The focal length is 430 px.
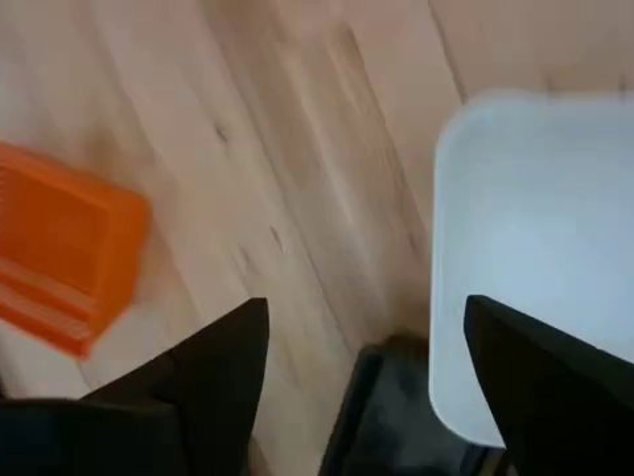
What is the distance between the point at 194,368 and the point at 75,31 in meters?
0.328

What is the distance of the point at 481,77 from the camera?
0.244 m

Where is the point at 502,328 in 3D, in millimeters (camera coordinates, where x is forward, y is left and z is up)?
(86, -38, -18)

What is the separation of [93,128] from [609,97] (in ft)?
1.111

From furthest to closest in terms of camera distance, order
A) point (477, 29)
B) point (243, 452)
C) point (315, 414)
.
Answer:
point (315, 414) → point (477, 29) → point (243, 452)

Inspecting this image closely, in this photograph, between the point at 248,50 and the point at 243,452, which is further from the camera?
the point at 248,50

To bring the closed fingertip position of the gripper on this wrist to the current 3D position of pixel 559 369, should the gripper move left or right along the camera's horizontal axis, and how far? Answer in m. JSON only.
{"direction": "right", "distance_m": 0.027}

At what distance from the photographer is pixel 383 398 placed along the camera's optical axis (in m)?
0.287

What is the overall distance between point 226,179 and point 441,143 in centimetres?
14.6

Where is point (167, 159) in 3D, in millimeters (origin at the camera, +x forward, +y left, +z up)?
(309, 107, 56)

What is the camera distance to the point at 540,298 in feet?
0.855

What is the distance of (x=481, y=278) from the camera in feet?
0.875

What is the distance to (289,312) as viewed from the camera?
30.9 centimetres

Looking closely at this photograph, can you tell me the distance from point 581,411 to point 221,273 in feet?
0.908

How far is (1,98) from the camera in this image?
33.6 centimetres

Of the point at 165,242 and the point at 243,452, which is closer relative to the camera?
the point at 243,452

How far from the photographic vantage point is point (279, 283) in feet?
1.004

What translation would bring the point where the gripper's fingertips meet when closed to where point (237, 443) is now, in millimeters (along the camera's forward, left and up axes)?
(-27, 28, -19)

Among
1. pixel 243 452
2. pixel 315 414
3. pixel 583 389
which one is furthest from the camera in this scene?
pixel 315 414

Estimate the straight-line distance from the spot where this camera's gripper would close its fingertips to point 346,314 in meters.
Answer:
0.191

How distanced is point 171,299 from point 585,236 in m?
0.289

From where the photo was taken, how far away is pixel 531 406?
0.077 m

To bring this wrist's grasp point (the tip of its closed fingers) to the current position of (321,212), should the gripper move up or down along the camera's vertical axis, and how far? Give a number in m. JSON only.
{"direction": "up", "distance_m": 0.037}

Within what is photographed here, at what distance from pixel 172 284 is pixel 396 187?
0.186 metres

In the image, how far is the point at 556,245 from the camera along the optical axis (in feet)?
0.827

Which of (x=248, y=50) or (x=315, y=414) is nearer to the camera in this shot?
(x=248, y=50)

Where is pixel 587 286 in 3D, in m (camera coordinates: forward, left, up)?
(0.252, -0.163, -0.029)
